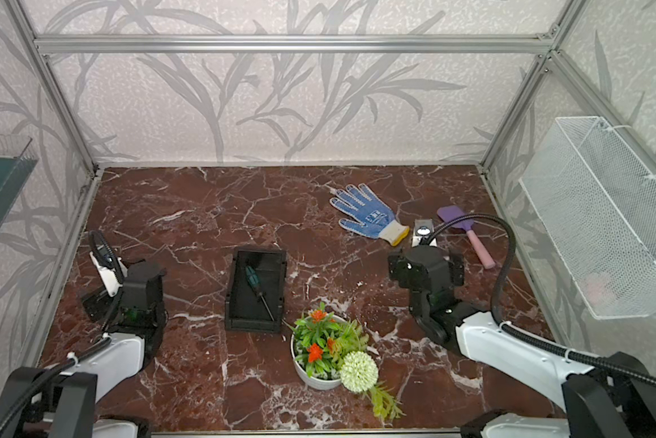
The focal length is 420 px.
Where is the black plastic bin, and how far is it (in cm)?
(255, 298), 96.0 cm
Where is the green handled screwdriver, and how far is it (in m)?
(250, 273), 0.978 m
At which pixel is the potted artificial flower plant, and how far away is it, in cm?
(331, 349), 70.1 cm
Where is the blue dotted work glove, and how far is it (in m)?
(372, 220), 1.107 m
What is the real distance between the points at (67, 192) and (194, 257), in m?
0.43
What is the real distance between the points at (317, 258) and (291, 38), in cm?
52.9
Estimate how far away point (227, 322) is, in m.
0.89
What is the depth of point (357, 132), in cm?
119.7
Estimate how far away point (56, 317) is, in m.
0.94
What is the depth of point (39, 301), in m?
1.01
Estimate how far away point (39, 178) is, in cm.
103.0
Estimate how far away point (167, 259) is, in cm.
103.7
